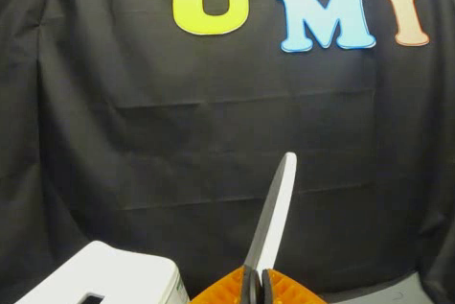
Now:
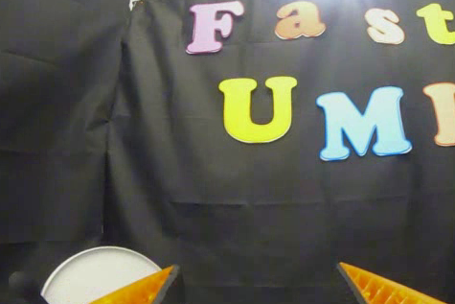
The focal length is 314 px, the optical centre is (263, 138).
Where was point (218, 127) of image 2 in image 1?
[167, 19]
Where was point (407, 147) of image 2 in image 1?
[371, 41]
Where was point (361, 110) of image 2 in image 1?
[323, 4]
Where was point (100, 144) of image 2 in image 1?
[30, 51]
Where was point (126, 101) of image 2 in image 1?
[60, 1]
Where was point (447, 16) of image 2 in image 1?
out of view
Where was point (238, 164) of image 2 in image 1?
[192, 59]
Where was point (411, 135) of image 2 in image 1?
[374, 31]
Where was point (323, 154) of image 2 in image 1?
[284, 46]
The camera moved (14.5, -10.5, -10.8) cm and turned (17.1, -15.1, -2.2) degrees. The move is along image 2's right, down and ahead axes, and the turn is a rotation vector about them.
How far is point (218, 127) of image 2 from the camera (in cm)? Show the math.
Same point in image 1: (167, 19)
Lens distortion: too large to triangulate
Depth ≈ 131.2 cm
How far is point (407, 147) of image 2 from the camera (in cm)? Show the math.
Same point in image 1: (371, 41)
Lens distortion: too large to triangulate
Depth ≈ 118.8 cm
